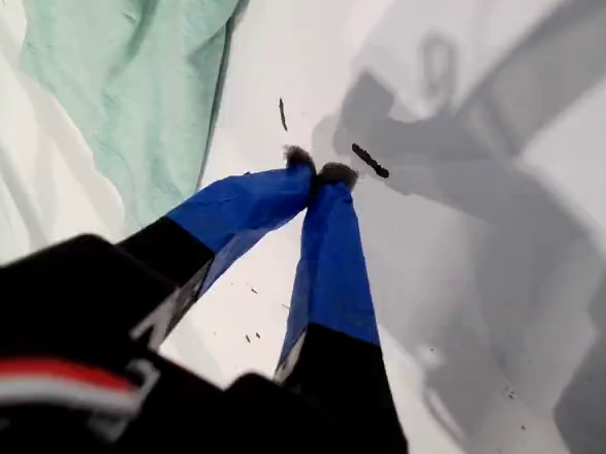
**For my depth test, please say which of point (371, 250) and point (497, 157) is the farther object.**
Point (371, 250).

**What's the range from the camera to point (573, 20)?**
0.104 meters.

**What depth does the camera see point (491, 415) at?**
0.159 meters.

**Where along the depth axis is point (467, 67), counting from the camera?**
0.123 meters.

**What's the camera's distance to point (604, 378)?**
0.131 meters.

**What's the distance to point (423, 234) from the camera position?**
0.149 meters.

